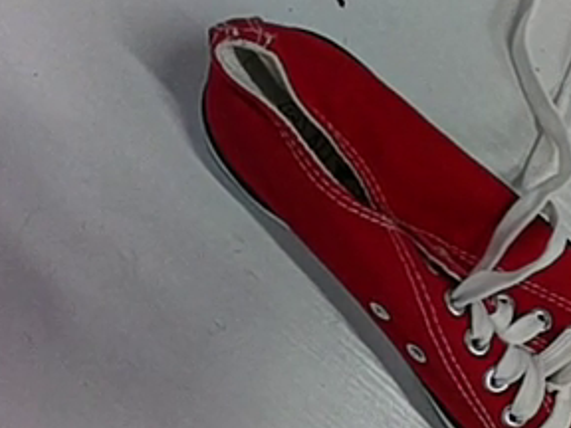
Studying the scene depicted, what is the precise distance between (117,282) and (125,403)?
4.7 centimetres

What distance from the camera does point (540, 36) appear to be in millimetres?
279

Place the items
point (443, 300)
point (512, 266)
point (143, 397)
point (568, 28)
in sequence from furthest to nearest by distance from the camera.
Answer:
point (568, 28), point (143, 397), point (512, 266), point (443, 300)

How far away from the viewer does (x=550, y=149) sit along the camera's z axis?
0.274 meters

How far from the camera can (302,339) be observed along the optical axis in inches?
10.33

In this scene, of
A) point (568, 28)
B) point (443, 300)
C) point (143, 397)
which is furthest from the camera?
point (568, 28)

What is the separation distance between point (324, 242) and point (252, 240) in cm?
4.9

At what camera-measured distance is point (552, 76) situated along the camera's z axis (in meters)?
0.277

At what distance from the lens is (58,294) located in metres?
0.258

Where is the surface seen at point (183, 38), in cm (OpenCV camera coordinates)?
(-4.3, -7.1, 26.9)

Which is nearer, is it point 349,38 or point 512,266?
point 512,266

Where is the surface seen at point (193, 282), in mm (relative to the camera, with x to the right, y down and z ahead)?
(-36, 27, 262)

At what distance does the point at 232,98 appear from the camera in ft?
0.696

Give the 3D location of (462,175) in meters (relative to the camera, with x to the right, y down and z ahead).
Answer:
(0.063, -0.014, 0.236)

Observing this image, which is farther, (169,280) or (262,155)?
(169,280)

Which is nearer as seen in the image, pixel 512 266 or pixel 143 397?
pixel 512 266

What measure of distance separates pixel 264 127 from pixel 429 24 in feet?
0.357

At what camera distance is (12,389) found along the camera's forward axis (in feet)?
0.834

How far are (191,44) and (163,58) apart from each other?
0.013 metres

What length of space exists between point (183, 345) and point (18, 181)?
9.2cm

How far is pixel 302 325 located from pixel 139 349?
0.064m

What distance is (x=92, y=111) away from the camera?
0.265 metres

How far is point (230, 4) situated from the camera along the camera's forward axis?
10.70 inches
